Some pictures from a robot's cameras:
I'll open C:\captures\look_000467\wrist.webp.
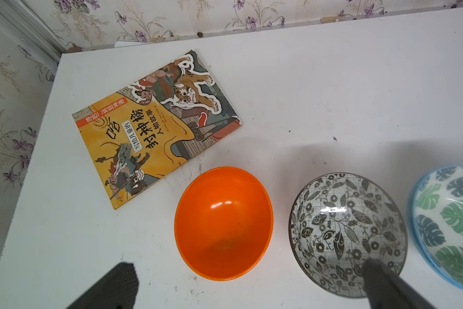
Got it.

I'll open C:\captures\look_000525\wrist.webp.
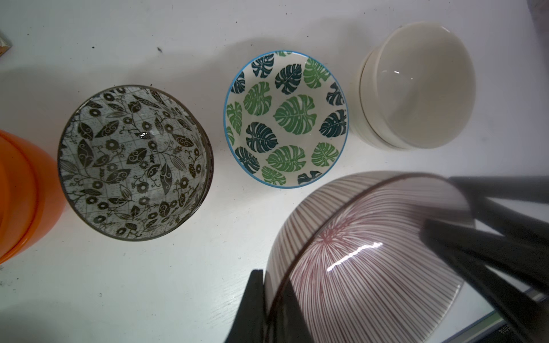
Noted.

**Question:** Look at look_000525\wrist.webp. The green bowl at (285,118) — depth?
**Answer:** Approximately 22.8cm

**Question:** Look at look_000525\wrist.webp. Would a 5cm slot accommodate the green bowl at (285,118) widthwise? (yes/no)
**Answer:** No

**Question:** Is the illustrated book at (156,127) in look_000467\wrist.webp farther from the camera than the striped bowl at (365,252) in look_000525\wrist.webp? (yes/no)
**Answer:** Yes

